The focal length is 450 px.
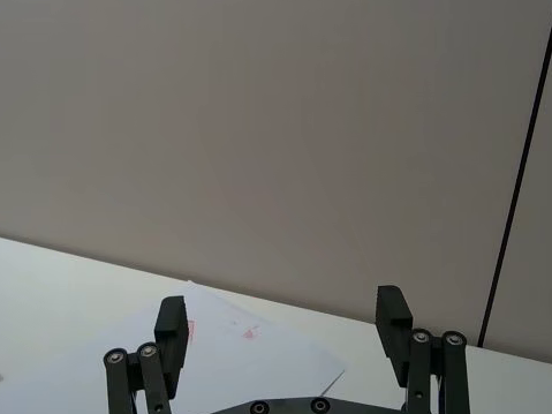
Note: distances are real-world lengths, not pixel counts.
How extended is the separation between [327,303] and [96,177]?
0.301 metres

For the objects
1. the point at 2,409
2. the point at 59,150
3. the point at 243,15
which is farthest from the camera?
the point at 59,150

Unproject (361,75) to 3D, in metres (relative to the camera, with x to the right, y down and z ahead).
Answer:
(0.078, -0.120, 0.408)

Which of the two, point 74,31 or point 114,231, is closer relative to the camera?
point 74,31

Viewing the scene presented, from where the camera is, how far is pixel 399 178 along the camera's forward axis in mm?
429

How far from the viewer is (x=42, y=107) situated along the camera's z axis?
51.3cm

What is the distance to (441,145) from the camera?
16.13 inches

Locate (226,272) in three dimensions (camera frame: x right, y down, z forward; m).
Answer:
(-0.056, 0.074, 0.517)

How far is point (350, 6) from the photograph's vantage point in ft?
1.283

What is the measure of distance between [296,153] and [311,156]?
1.5 centimetres

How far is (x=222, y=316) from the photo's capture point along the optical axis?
0.473 m

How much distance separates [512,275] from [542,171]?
10.3cm

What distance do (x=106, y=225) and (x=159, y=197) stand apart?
0.282 ft

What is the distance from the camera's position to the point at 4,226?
590 mm

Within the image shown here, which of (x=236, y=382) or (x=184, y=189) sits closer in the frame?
(x=236, y=382)

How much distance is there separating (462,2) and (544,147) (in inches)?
5.60

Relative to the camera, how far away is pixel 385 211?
0.443m

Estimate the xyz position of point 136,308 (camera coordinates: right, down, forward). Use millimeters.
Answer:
(-147, 107, 481)

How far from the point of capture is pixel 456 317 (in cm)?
45.9

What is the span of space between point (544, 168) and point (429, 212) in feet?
0.343

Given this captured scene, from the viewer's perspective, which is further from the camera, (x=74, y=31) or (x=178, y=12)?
(x=74, y=31)

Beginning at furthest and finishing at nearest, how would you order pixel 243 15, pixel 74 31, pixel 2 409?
1. pixel 74 31
2. pixel 243 15
3. pixel 2 409

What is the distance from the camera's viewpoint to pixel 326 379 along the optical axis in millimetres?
402
